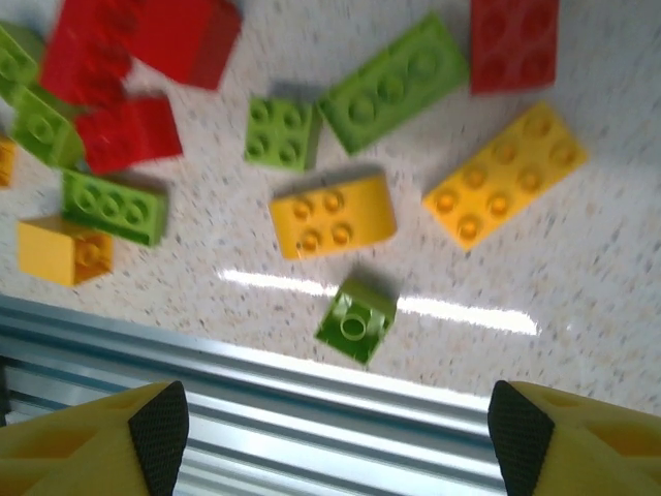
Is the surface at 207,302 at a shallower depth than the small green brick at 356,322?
no

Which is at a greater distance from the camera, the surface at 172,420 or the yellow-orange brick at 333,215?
the yellow-orange brick at 333,215

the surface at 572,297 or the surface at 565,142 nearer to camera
the surface at 565,142

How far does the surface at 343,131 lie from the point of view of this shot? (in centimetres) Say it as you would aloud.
nineteen centimetres

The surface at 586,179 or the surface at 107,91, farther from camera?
the surface at 107,91

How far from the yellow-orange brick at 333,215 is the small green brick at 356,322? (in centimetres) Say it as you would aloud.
six centimetres

